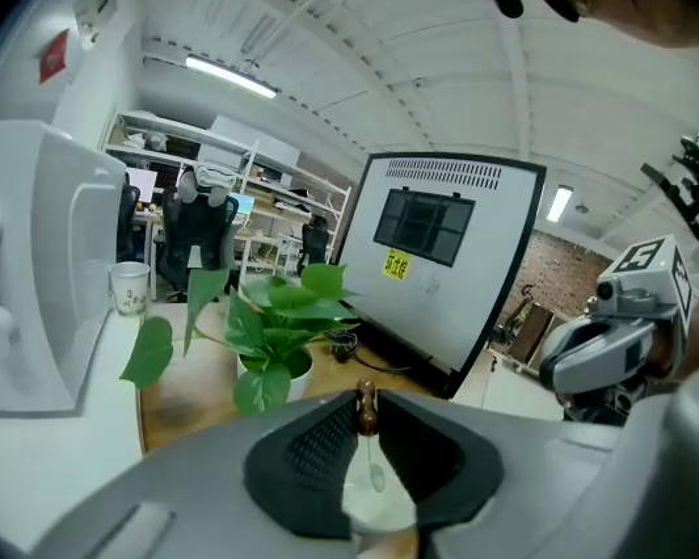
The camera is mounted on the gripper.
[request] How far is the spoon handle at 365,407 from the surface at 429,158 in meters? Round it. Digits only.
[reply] 0.48
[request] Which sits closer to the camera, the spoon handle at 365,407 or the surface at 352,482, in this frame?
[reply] spoon handle at 365,407
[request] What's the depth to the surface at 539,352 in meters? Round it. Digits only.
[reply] 2.42
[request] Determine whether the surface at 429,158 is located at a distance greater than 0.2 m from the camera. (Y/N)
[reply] Y
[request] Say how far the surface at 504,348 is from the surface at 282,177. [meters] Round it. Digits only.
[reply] 5.13
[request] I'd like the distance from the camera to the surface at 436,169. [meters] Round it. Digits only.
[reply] 0.38
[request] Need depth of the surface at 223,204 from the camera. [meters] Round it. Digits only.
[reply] 1.22
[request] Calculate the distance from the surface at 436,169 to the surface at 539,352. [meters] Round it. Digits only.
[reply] 3.96
